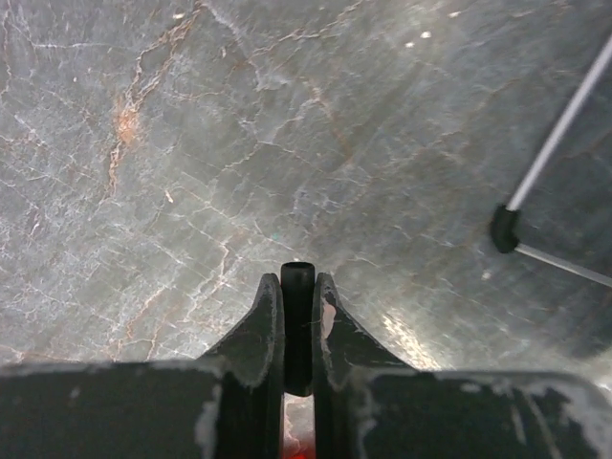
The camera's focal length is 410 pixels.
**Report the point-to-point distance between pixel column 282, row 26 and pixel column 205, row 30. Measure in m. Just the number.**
0.032

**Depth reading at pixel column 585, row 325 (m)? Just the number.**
0.253

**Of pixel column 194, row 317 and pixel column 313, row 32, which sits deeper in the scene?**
pixel column 194, row 317

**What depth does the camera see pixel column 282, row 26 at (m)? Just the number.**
0.169

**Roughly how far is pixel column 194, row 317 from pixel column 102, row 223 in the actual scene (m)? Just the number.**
0.071

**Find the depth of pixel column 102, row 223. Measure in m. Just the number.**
0.202

